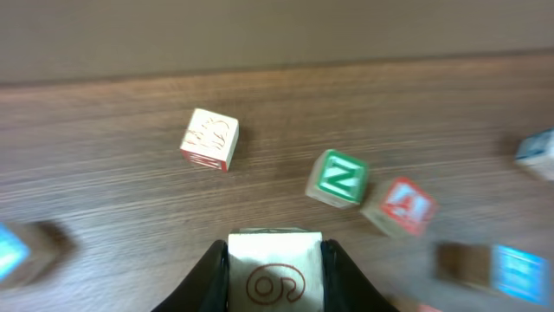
closest to cam between pixel (176, 244) and pixel (267, 100)?
=> pixel (176, 244)
Between pixel (406, 231) and pixel (512, 114), what's closest to the camera?
=> pixel (406, 231)
Give the depth of pixel (376, 135) relative to the camera.
=> 21.7 centimetres
Pixel (514, 119) is how far from the camera?
=> 23.7 centimetres
What distance is pixel (363, 68) from the camera at?
=> 23.2 centimetres
